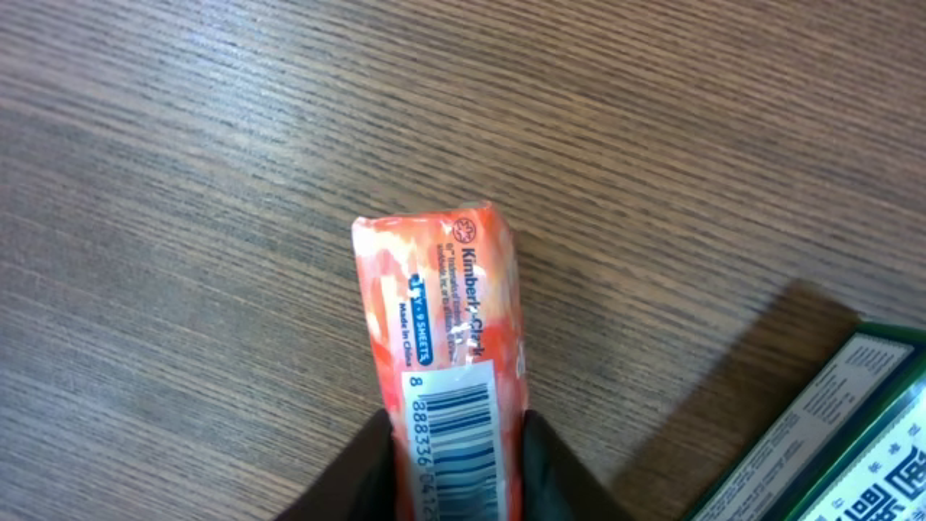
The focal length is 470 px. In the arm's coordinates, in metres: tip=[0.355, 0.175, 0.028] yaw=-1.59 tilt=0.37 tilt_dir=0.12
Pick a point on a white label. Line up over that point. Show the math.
White label: at (870, 356)
Spot straight below the gripper: (457, 431)
Offset right in the image: about 0.098 m
Offset up in the image: about 0.011 m
Image right, in the arm's axes = (cos(yaw), sin(yaw)) = (cos(-1.59), sin(-1.59)) = (-0.019, -1.000)
Image up, in the arm's axes = (-sin(yaw), cos(yaw)) = (1.000, -0.019)
Move = offset right * image right + offset up * image up = 0.098 * (-0.019, -1.000) + 0.011 * (1.000, -0.019) = (0.009, -0.098) m
Target = tip + move = (0.355, 0.175) + (0.009, -0.098) = (0.364, 0.077) m
Distance to move = sqrt(0.009^2 + (-0.098)^2) = 0.098 m
Lined up to begin with (within 0.02 m)? 0.098 >= 0.02, so no
